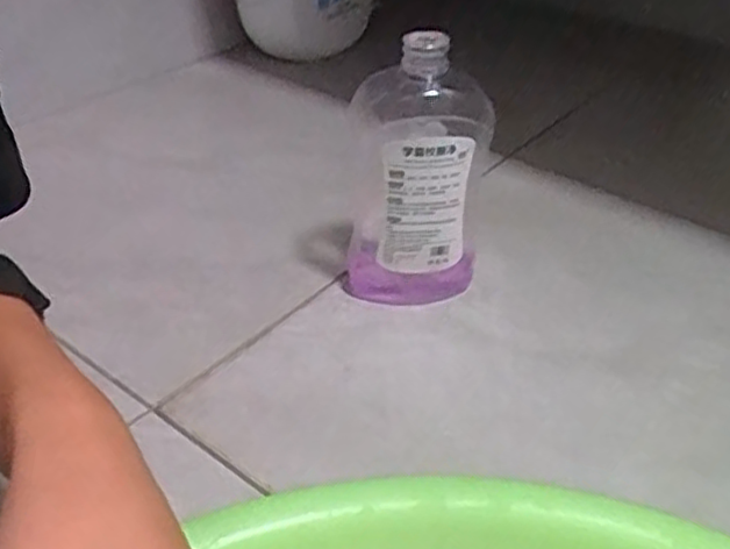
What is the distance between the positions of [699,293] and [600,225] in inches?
4.64

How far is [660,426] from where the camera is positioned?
448mm

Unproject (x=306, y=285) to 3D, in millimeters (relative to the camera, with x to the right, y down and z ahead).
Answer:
(-42, 8, 546)

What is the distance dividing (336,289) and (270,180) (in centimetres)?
17.3

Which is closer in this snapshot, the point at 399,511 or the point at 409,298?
the point at 399,511

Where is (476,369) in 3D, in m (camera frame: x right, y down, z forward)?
(0.069, 0.059, 0.479)

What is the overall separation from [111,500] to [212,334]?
13.10 inches

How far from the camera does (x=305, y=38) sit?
0.844 meters

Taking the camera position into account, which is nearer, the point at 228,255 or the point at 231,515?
the point at 231,515

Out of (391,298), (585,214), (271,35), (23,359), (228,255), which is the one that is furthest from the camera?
(271,35)

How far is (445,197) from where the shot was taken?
1.550 feet

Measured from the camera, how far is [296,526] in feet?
0.779

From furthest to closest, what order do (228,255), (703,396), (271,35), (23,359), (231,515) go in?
1. (271,35)
2. (228,255)
3. (703,396)
4. (231,515)
5. (23,359)

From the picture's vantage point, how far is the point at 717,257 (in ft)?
1.878

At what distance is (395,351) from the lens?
49.0 cm

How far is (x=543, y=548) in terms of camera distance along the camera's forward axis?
23.7 cm

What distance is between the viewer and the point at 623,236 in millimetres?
608

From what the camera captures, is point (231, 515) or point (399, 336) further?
point (399, 336)

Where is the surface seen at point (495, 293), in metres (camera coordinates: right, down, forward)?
(0.090, 0.013, 0.530)

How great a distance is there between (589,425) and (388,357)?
0.127 meters

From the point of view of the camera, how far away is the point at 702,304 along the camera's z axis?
52.0cm

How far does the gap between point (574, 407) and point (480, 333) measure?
0.254 feet

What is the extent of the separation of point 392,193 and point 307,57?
43.1cm
